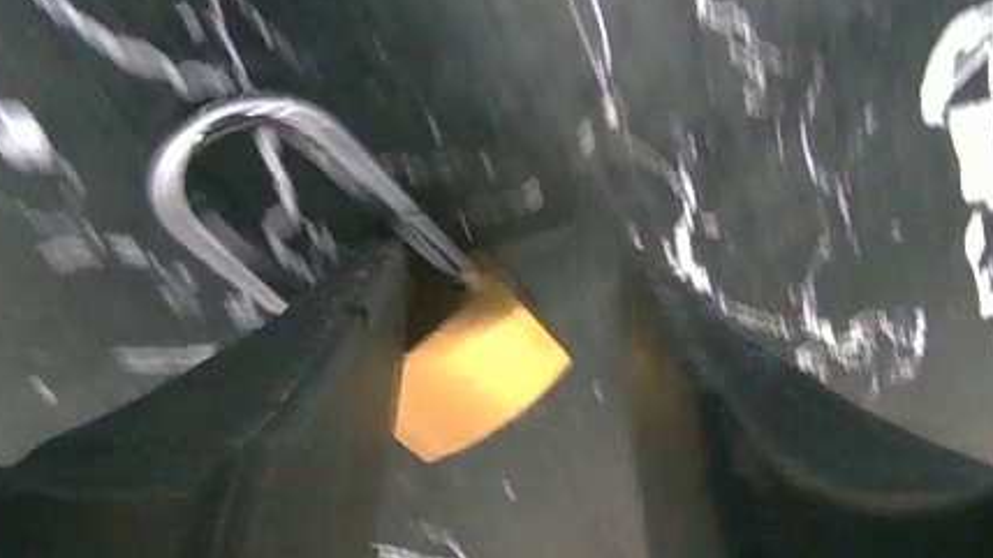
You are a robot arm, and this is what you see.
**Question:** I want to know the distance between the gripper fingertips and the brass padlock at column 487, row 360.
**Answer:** 16 mm

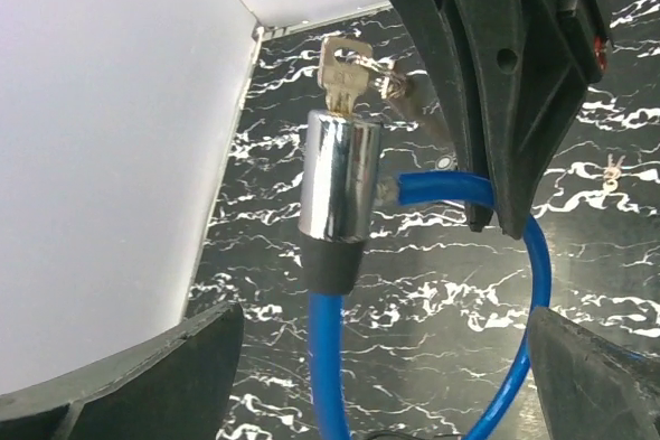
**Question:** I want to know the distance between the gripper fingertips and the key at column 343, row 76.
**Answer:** 75 mm

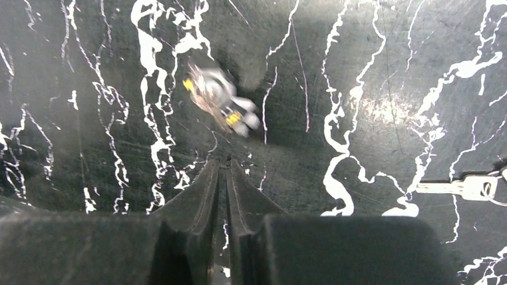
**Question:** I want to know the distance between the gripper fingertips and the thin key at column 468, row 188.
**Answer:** 162 mm

